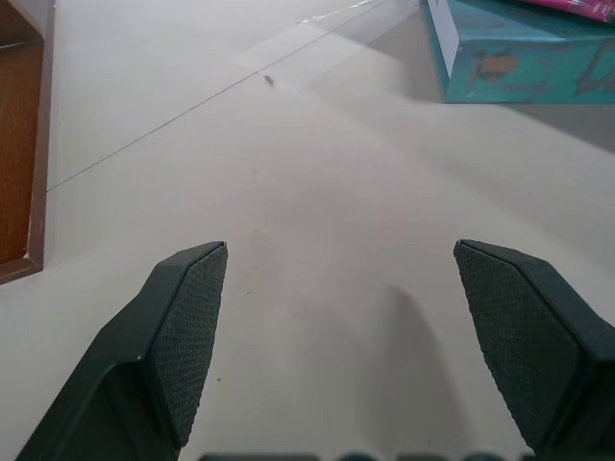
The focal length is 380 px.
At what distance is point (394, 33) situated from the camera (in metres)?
0.253

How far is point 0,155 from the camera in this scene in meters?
0.183

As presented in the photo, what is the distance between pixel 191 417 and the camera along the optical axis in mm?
74

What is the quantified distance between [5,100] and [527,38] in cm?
28.1

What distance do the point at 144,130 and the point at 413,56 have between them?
0.539ft

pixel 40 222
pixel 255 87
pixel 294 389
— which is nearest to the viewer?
pixel 294 389

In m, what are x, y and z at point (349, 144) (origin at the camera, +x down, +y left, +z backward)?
(-0.041, -0.020, -0.179)

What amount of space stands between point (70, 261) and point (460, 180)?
16.0 centimetres

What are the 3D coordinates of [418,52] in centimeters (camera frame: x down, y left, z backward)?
(-11.3, -6.9, -23.5)

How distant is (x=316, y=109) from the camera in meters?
0.199

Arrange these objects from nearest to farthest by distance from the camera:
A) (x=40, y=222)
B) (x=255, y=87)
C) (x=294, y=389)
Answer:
1. (x=294, y=389)
2. (x=40, y=222)
3. (x=255, y=87)

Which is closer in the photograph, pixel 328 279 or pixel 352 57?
pixel 328 279

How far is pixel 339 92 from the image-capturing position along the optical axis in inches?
8.21

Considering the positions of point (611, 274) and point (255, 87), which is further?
point (255, 87)

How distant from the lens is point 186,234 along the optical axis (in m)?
0.148

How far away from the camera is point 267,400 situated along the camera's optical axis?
0.340ft

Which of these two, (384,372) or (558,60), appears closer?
(384,372)

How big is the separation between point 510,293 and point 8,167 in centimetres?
21.2

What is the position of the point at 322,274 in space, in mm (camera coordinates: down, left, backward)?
(15, -5, -131)

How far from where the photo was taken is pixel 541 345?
67 millimetres

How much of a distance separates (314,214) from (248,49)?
155 mm

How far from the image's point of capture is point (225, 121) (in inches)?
7.80
